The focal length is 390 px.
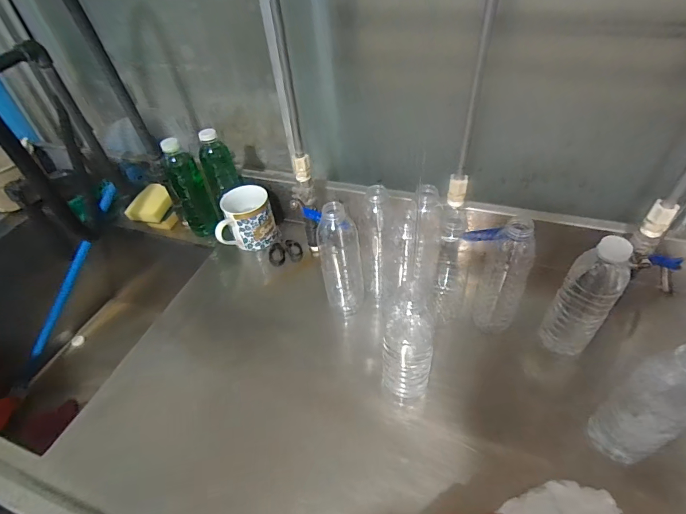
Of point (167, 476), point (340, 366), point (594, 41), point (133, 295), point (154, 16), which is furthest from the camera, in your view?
point (133, 295)

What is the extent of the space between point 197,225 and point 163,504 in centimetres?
48.6

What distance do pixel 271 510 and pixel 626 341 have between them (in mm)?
593

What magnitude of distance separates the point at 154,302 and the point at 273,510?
934mm

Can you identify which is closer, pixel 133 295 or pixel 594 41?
pixel 594 41

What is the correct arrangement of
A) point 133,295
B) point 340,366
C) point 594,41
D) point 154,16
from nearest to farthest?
point 340,366 → point 594,41 → point 154,16 → point 133,295

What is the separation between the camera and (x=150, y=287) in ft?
3.988

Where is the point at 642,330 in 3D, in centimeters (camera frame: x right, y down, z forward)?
(48.0, 11.8, 62.1)

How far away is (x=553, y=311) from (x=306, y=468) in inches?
15.70

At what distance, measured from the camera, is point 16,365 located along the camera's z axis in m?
1.051

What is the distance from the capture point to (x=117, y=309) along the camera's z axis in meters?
1.132

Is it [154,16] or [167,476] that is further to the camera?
[154,16]

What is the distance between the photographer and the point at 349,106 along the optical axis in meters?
0.739

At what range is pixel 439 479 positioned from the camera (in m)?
0.480

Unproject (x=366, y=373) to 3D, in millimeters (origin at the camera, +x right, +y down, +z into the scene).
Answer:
(38, 186, 618)

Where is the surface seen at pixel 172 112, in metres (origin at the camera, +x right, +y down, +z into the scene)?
(-0.408, -0.346, 0.925)

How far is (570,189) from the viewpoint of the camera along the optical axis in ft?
2.186

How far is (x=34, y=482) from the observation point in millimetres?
492

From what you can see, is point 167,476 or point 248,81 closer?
point 167,476

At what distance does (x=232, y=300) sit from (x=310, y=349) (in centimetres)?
21.7

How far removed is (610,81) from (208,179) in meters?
0.767

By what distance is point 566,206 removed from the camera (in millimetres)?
685

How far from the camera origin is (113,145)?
86.8cm
